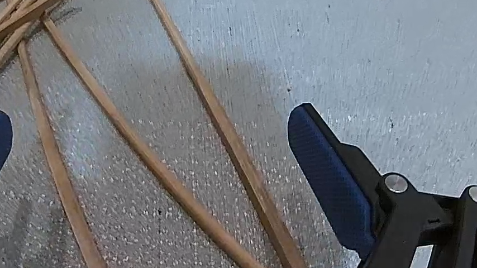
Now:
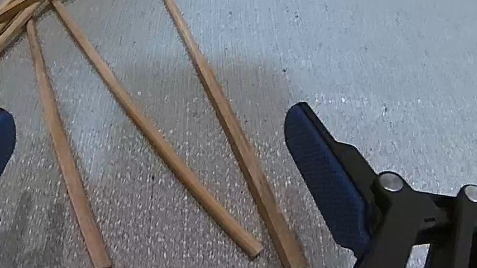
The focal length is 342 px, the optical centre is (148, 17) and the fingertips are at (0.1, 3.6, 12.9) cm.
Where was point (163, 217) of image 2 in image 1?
[172, 252]
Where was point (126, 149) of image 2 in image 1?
[130, 182]
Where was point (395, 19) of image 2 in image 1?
[396, 27]
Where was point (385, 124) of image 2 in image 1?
[391, 141]
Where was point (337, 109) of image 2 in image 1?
[344, 128]
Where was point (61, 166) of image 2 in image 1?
[62, 201]
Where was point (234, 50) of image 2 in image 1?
[237, 69]
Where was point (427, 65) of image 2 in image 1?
[429, 74]
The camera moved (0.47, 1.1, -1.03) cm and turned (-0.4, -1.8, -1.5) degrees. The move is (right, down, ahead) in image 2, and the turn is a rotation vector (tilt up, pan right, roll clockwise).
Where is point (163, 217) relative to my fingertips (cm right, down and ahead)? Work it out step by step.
Match in image 1: (172, 252)
Lens distortion: too large to triangulate
Estimated depth ~ 12.4 cm
Right of the camera ~ 0.6 cm
Down from the camera ~ 8.3 cm
From the fingertips = (right, down, depth) - fingertips = (0.6, 8.3, 12.4) - (0.1, 3.6, 12.9) = (0.5, 4.7, -0.5) cm
Would closing now pinch that exact spot? no
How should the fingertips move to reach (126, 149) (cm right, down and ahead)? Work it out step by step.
Match in image 1: (130, 182)
Lens distortion: too large to triangulate
Estimated depth ~ 15.3 cm
Right of the camera ~ -1.0 cm
Down from the camera ~ 6.2 cm
From the fingertips = (right, down, depth) - fingertips = (-1.0, 6.2, 15.3) - (0.1, 3.6, 12.9) = (-1.1, 2.6, 2.4) cm
Would closing now pinch that exact spot? no
